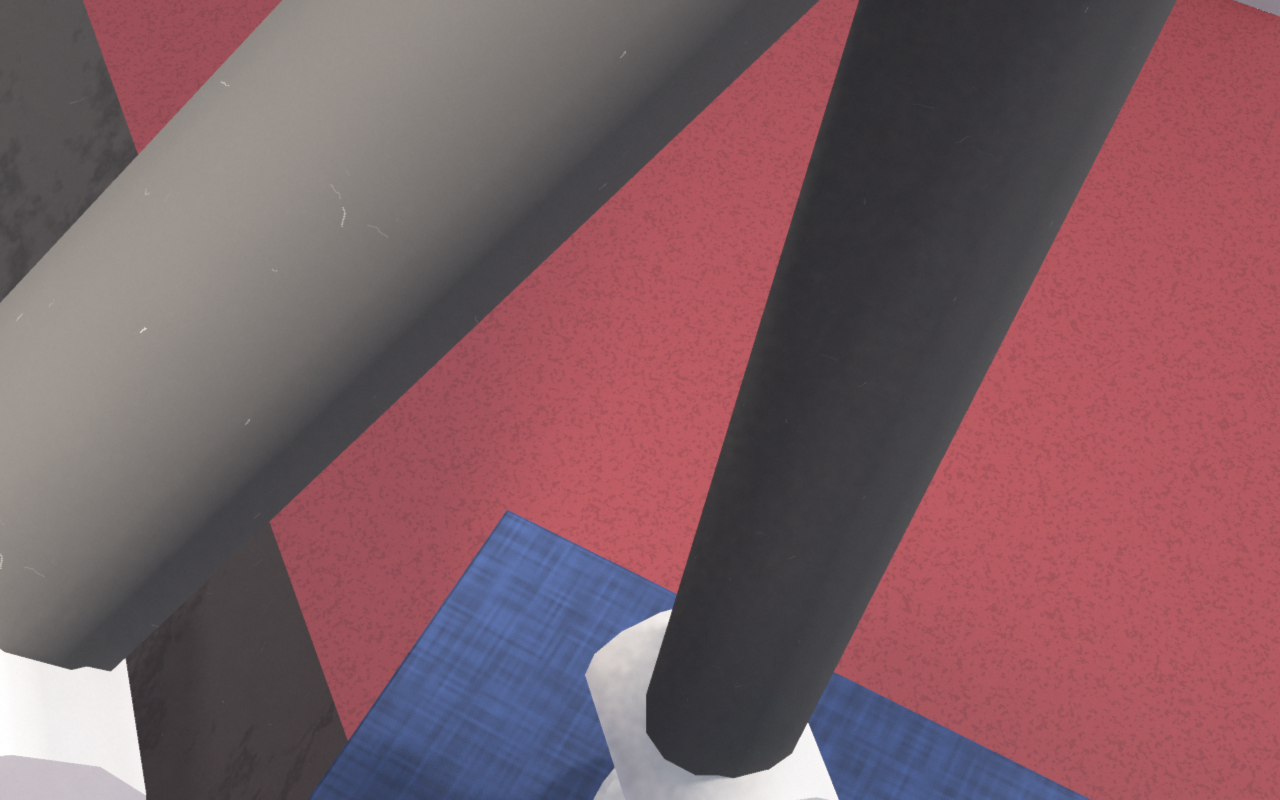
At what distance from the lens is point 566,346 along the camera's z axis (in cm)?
200.8

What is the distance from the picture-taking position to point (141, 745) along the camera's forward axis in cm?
102.3

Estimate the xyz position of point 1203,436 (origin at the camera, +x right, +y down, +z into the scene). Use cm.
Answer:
(68.6, 4.4, 194.9)

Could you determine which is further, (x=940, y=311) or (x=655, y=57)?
(x=940, y=311)

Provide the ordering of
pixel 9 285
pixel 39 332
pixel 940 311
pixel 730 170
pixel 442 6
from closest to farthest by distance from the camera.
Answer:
pixel 442 6 → pixel 39 332 → pixel 940 311 → pixel 9 285 → pixel 730 170

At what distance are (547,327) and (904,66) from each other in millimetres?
1725

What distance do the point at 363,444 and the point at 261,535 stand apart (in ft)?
2.87

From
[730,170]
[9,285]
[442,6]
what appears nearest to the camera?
[442,6]

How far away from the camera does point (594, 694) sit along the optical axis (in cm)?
61.2

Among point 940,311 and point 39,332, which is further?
point 940,311

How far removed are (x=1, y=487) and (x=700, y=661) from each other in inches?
11.51

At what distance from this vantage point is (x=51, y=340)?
24.7 centimetres

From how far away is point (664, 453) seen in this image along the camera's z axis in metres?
1.92

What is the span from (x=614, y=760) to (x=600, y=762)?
157 millimetres

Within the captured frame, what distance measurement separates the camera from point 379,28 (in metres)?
0.23

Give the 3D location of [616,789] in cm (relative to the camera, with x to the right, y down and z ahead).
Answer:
(-1.0, 17.2, 70.8)

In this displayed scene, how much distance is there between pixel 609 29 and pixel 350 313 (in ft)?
0.19

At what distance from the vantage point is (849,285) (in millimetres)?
355

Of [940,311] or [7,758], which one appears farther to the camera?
[940,311]

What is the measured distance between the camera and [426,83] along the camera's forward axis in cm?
22.6

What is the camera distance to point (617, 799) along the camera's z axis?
2.316 feet

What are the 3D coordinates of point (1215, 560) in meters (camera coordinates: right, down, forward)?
(0.666, 0.186, 1.854)

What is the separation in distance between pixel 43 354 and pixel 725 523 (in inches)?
9.51
